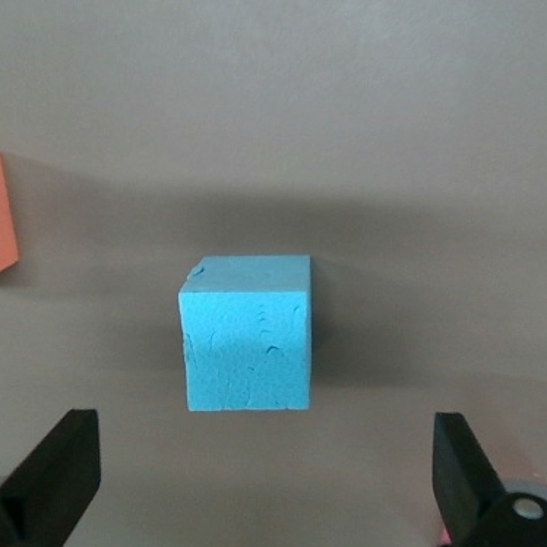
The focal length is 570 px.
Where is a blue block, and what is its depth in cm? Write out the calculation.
Pixel: (246, 307)
Edge pixels: (184, 334), (311, 331)
Apparent span = √((311 − 184)² + (334 − 331)²) = 127 px
Actual span ≈ 5.8 cm
Distance from the camera = focal length × actual span / apparent span = 570 × 5.8 / 127 = 26.0 cm
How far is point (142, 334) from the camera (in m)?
0.324
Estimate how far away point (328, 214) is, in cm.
30.9
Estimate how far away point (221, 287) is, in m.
0.262
